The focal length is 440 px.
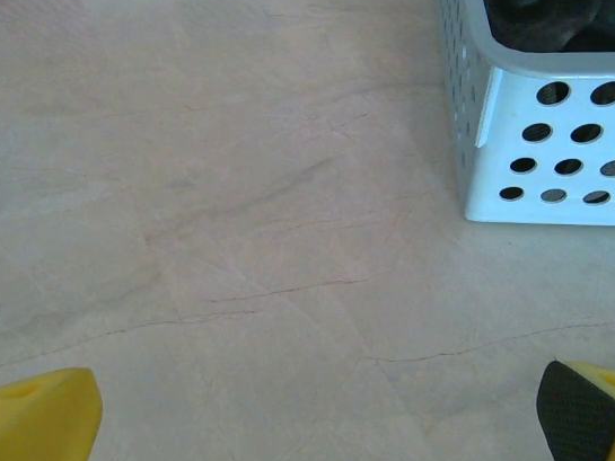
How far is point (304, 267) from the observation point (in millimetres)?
183

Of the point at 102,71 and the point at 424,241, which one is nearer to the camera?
the point at 424,241

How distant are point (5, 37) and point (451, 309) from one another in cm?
37.5

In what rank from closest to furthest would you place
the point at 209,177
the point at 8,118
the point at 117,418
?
the point at 117,418, the point at 209,177, the point at 8,118

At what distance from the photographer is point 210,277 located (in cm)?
18.5

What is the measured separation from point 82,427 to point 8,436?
0.071 feet

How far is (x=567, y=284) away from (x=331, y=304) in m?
0.090

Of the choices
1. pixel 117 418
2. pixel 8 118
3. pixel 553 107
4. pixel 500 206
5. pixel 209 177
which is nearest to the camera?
pixel 553 107

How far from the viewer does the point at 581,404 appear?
7.9 cm

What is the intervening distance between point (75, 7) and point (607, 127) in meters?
0.390

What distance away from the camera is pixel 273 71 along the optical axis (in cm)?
27.2

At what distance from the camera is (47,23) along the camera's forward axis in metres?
0.343

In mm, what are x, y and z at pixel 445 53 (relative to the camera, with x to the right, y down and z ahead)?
(79, -102, 251)

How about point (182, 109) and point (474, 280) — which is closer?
point (474, 280)

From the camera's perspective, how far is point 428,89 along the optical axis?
0.247 metres

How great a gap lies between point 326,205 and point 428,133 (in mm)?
69

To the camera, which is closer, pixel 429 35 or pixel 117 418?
pixel 117 418

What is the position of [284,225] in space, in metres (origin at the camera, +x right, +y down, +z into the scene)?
(-0.010, -0.002, 0.198)

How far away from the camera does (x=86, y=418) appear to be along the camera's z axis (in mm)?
90

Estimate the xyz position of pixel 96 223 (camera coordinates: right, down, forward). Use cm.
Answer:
(-10.0, -0.3, 21.0)

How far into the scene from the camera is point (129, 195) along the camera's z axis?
219 millimetres

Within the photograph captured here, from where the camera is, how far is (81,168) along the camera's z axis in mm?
235

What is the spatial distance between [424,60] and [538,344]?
0.181 meters
